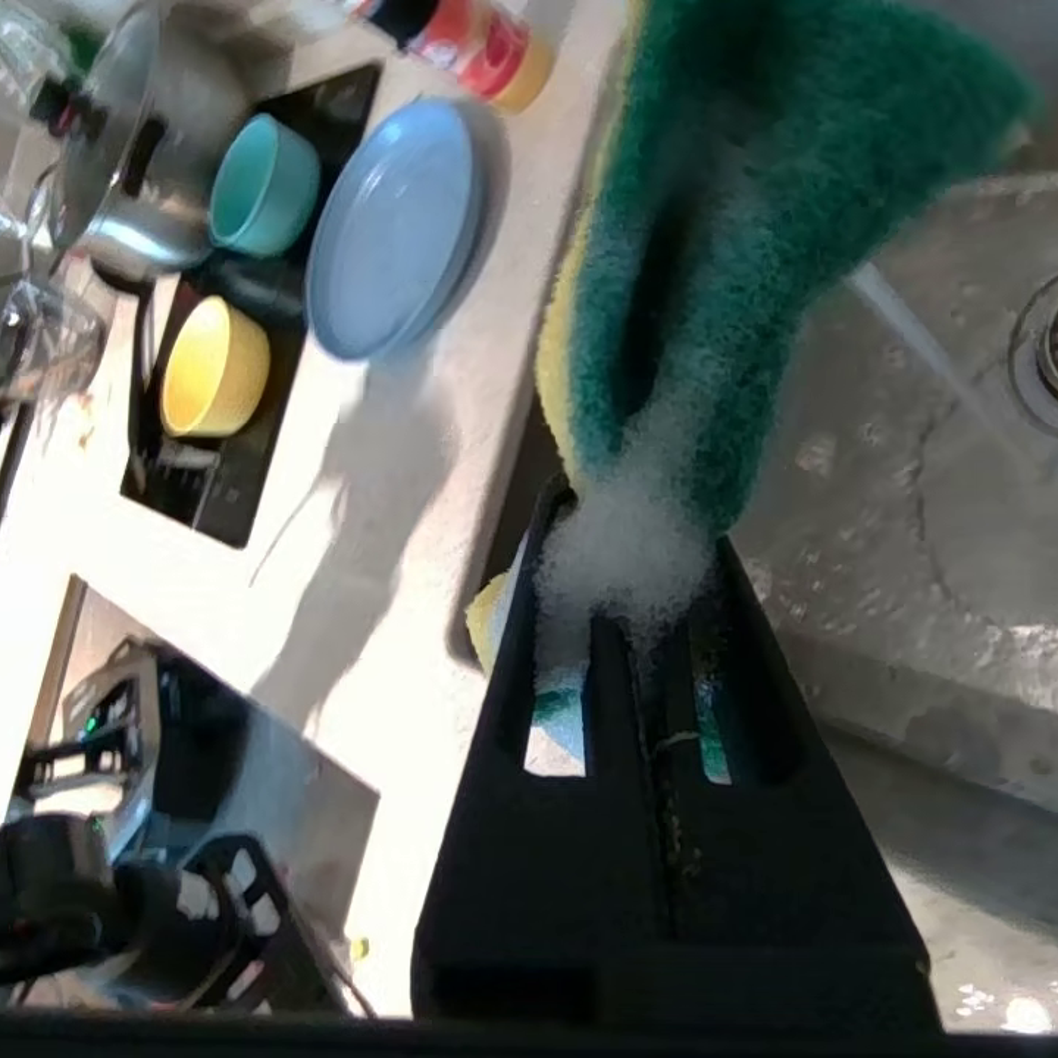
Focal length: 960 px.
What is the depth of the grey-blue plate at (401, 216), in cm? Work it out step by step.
True span ~ 19.8 cm
Endpoints: (351, 359), (443, 101)
Span in pixels = sqrt((443 - 351)**2 + (359 - 101)**2) = 274 px
Distance = focal length * true span / span in pixels = 960 * 19.8 / 274 = 69.4 cm
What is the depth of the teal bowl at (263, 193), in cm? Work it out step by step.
True span ~ 11.2 cm
Endpoints: (235, 250), (294, 132)
Span in pixels = sqrt((294 - 235)**2 + (250 - 132)**2) = 132 px
Distance = focal length * true span / span in pixels = 960 * 11.2 / 132 = 81.5 cm
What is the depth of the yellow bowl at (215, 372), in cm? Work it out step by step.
True span ~ 11.1 cm
Endpoints: (199, 435), (233, 309)
Span in pixels = sqrt((233 - 199)**2 + (435 - 309)**2) = 131 px
Distance = focal length * true span / span in pixels = 960 * 11.1 / 131 = 81.3 cm
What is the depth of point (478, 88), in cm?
62.7
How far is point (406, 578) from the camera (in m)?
0.640
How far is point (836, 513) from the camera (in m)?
0.648
